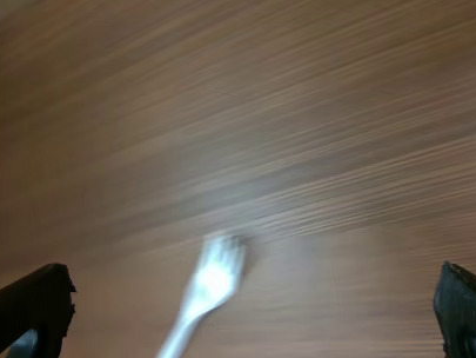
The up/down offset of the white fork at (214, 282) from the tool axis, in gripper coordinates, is 12.9 centimetres down.
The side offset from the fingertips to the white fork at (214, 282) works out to 2.9 centimetres left.
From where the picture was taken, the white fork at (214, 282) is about 26.6 centimetres away.
